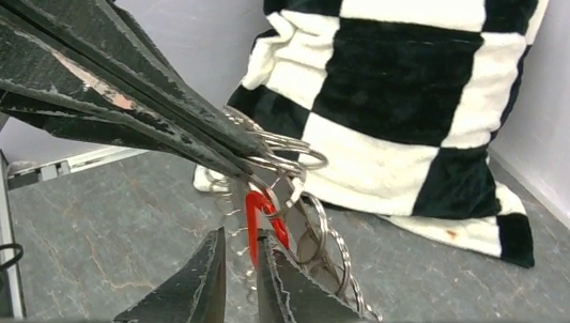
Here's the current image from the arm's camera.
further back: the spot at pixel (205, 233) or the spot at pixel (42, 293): the spot at pixel (205, 233)
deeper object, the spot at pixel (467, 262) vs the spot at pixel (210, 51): the spot at pixel (210, 51)
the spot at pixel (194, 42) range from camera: 700 mm
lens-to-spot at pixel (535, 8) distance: 585 mm
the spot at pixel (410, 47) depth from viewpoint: 521 mm
